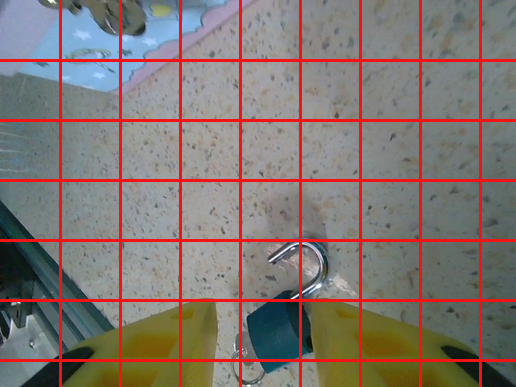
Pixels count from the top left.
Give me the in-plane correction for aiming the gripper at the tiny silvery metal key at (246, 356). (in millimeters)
Left: 8 millimetres and down: 59 millimetres
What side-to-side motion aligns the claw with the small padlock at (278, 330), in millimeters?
Right: 6 millimetres
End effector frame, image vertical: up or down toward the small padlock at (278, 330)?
Down
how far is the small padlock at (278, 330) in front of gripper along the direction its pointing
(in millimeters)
17 millimetres
